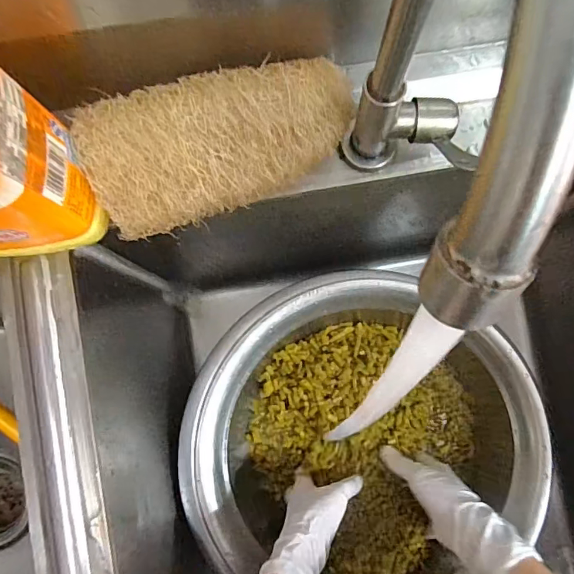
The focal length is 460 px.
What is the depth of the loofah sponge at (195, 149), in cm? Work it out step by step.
Edge pixels: (87, 179), (357, 105)
Actual span ≈ 16.9 cm
Span in pixels = √((357 − 87)² + (179 − 105)²) = 280 px
Distance = focal length × actual span / span in pixels = 460 × 16.9 / 280 = 27.8 cm
